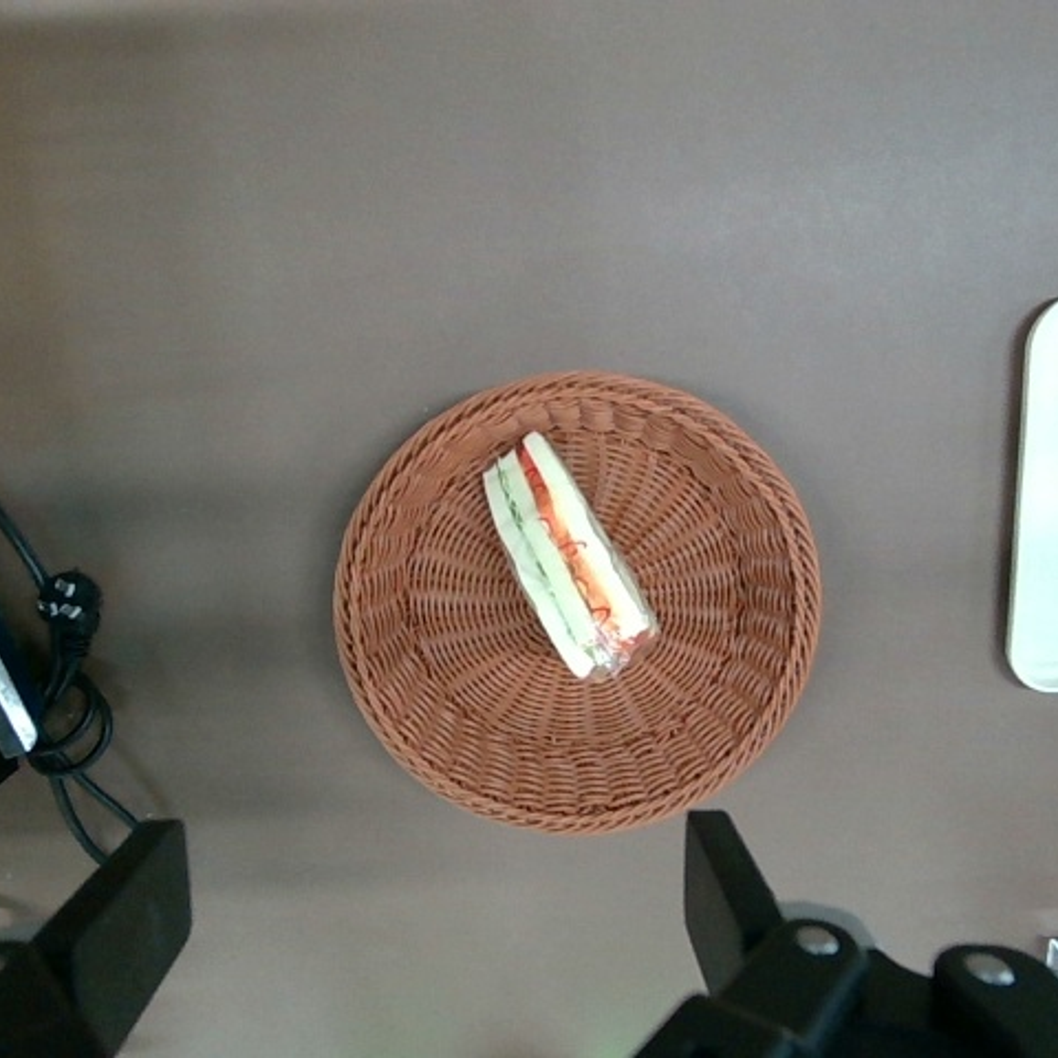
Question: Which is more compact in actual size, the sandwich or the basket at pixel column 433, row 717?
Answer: sandwich

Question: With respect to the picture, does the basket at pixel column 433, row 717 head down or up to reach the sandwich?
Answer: up

